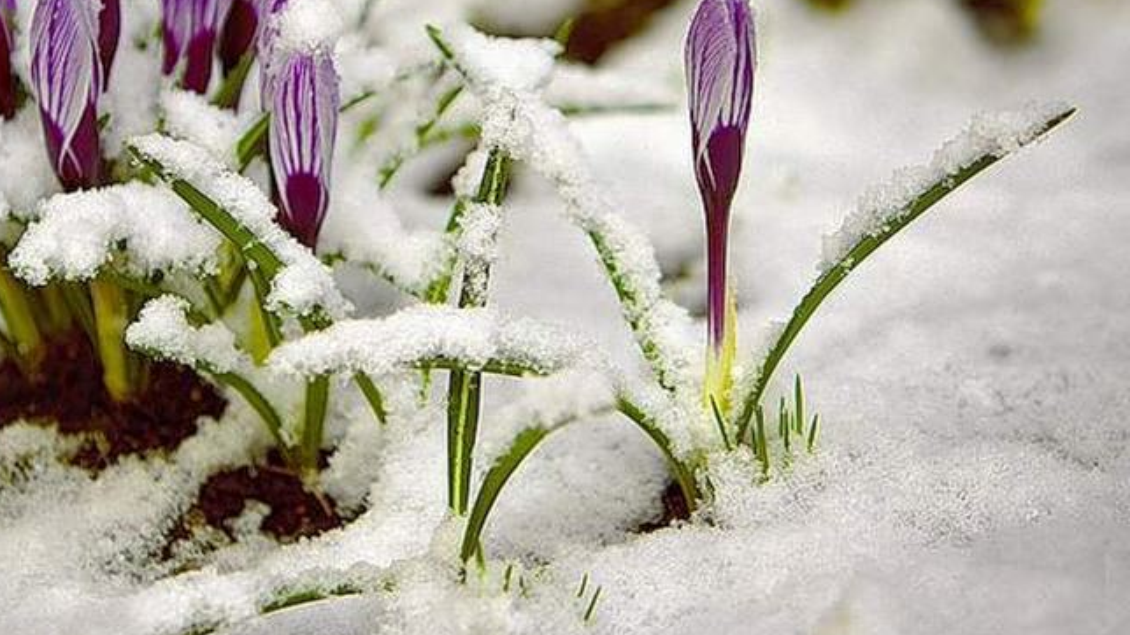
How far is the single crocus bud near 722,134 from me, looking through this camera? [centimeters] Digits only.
43.4
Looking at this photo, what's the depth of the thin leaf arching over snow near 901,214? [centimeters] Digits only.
42.7
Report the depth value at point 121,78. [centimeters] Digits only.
48.4
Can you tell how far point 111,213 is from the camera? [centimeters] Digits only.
44.0
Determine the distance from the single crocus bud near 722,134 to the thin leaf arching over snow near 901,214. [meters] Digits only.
0.040
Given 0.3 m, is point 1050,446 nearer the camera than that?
No
